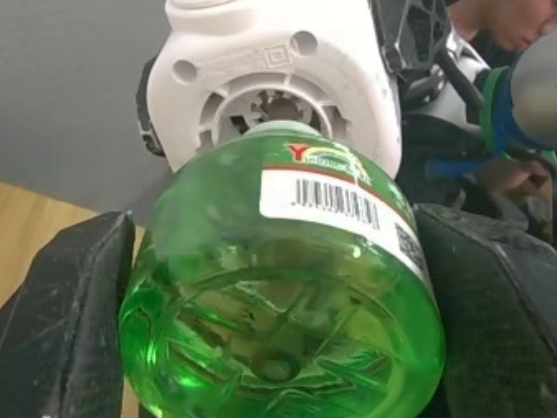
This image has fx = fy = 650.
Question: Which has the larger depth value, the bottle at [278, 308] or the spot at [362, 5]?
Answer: The spot at [362, 5]

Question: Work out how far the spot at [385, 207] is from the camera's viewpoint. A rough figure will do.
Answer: ~9 centimetres

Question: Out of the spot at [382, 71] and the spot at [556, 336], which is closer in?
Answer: The spot at [556, 336]

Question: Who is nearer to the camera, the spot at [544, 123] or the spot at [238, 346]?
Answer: The spot at [238, 346]

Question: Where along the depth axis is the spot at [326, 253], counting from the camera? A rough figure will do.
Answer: ~8 centimetres

